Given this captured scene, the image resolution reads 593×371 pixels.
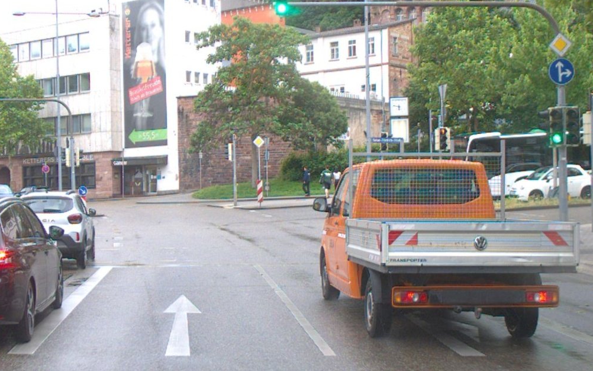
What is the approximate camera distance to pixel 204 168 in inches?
2990

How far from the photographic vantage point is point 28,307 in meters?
9.46

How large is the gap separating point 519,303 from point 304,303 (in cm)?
433

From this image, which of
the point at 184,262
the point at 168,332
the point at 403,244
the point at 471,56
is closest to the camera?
the point at 403,244

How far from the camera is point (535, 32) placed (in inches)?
1517

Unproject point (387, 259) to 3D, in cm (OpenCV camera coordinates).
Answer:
(90, 70, 957)

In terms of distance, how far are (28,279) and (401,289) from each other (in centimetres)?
384

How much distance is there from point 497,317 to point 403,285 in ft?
3.16

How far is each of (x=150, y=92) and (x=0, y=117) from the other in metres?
12.6

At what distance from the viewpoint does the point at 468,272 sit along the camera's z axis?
30.5 ft

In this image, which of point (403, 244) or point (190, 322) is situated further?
point (190, 322)

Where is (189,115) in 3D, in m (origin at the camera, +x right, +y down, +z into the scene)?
(-8.56, -5.31, 76.25)

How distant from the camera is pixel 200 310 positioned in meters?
12.3

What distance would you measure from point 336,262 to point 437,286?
103 inches

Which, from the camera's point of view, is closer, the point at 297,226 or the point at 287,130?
the point at 297,226

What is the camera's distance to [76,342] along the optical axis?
31.4 feet

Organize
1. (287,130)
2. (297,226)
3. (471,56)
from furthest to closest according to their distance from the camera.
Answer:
(287,130) → (471,56) → (297,226)

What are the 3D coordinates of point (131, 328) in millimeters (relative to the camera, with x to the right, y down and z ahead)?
(-1890, 1557, 10789)

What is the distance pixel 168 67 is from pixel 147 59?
8.01 feet

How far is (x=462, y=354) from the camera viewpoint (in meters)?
9.43

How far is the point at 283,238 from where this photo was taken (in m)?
27.8

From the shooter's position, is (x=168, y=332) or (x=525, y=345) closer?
(x=525, y=345)

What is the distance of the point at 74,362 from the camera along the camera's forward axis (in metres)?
8.76
